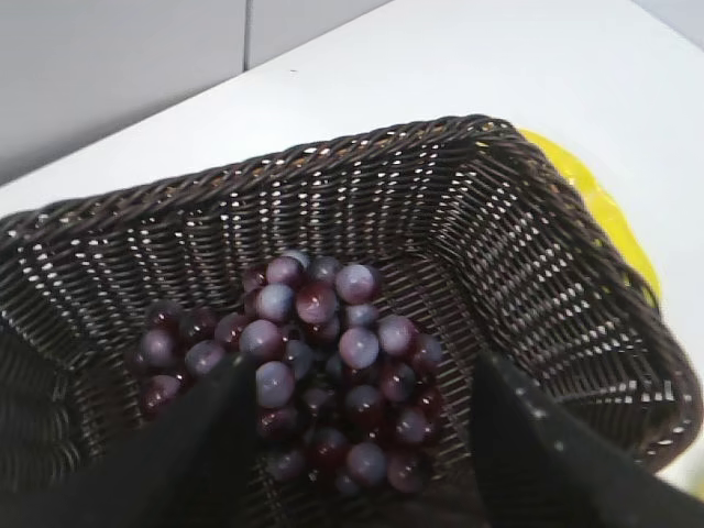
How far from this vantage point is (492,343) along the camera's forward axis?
0.36 m

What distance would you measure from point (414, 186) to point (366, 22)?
0.791ft

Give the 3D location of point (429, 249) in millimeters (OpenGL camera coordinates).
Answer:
(54, 0, -389)

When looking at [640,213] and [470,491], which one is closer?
[470,491]

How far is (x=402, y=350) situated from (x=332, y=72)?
26.6cm

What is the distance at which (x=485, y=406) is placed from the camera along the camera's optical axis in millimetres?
105

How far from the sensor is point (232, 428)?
3.82 inches

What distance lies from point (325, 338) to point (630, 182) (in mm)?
315

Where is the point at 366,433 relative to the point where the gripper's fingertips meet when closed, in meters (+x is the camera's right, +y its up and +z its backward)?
(0.004, -0.073, -0.187)

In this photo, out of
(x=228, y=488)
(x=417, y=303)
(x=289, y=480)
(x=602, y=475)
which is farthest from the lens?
(x=417, y=303)

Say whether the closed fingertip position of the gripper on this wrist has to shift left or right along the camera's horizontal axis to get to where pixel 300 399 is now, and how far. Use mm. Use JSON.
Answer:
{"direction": "left", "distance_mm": 34}

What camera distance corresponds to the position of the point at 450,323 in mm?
364

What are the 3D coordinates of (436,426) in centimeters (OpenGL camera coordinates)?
(4.7, -10.3, -31.4)

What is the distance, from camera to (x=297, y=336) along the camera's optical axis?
320 millimetres

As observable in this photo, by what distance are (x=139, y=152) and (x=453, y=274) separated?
0.800 feet

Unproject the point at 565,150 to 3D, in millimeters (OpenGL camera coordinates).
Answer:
(180, 85, -465)

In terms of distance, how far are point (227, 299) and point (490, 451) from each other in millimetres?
268

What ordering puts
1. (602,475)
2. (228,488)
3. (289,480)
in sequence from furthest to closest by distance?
(289,480) > (228,488) > (602,475)

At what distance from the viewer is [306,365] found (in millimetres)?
316

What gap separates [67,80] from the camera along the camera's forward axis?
0.37 m

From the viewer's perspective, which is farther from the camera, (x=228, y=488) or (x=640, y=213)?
(x=640, y=213)

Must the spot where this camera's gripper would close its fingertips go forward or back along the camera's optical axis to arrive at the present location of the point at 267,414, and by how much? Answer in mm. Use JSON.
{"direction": "forward", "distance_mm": 176}

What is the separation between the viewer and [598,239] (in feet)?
0.97

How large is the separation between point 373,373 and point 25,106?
290mm

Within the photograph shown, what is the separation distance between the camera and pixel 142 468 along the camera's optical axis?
0.07 meters

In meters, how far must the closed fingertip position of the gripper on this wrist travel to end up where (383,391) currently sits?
0.20
